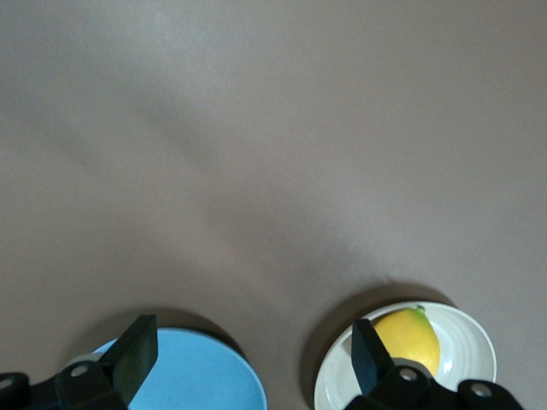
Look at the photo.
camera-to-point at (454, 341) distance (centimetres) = 35.2
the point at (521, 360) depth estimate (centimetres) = 38.0
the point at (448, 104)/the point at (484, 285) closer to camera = point at (448, 104)
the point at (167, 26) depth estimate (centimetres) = 26.3
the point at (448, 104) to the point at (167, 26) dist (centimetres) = 25.2
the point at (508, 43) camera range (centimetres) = 29.4
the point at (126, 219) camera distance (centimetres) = 29.6
